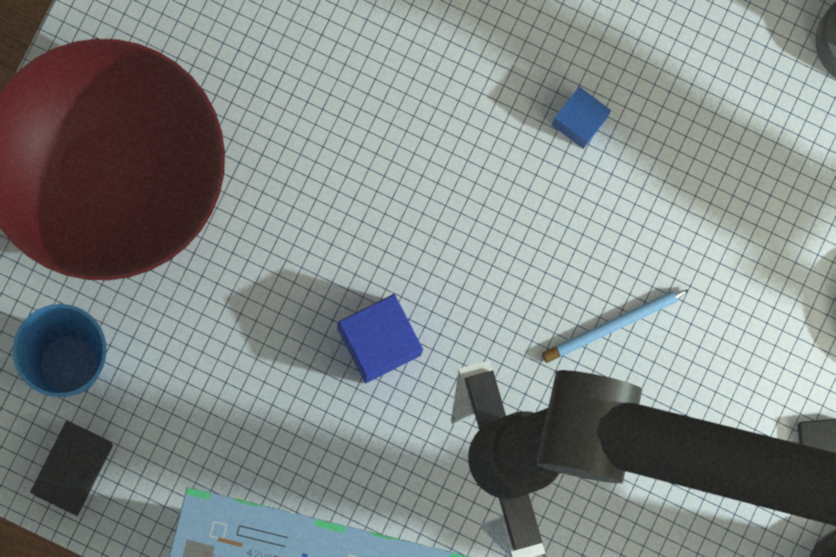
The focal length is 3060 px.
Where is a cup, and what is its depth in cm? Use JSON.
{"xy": [59, 350], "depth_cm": 246.5}
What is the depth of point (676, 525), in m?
2.471
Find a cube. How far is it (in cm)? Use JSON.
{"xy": [380, 338], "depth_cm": 243.0}
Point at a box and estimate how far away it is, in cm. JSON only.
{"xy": [71, 468], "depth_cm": 241.4}
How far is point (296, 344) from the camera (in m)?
2.478
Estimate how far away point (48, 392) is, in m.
2.358
